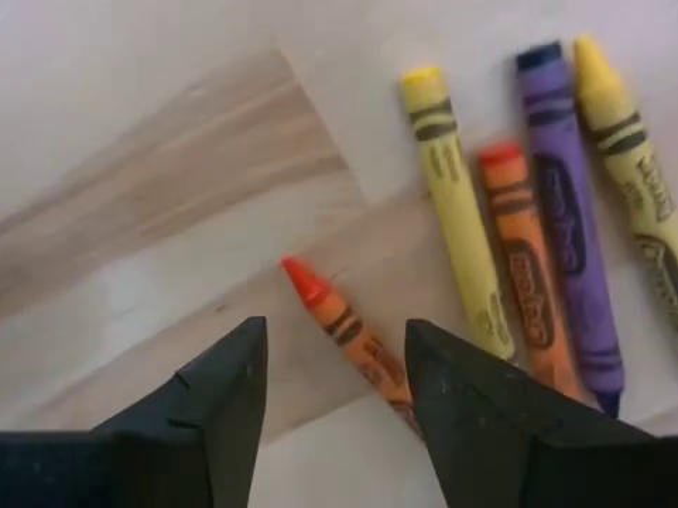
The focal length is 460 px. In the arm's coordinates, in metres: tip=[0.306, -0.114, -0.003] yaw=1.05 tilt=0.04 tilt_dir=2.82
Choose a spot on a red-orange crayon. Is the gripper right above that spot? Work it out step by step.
Red-orange crayon: at (328, 318)
Spot straight below the gripper: (338, 335)
Offset right in the image ≈ -0.002 m
Offset up in the image ≈ 0.004 m
Image right, in the arm's axes = (cos(yaw), sin(yaw)) = (cos(1.05), sin(1.05)) = (0.498, 0.867)
Image up, in the arm's axes = (-sin(yaw), cos(yaw)) = (-0.867, 0.498)
Move = offset right × image right + offset up × image up = -0.002 × (0.498, 0.867) + 0.004 × (-0.867, 0.498) = (-0.004, 0.000) m
Target = tip + move = (0.306, -0.114) + (-0.004, 0.000) = (0.302, -0.114) m
Distance to move = √((-0.004)² + 0.000²) = 0.004 m
Lined up (within 0.02 m)? 0.004 < 0.02, so yes
